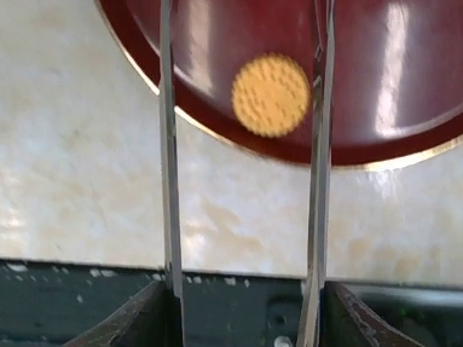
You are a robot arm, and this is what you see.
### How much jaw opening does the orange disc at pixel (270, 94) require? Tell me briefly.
The orange disc at pixel (270, 94) measures 2 inches across.

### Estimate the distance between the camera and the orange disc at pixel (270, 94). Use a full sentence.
The photo places the orange disc at pixel (270, 94) at a depth of 13 inches.

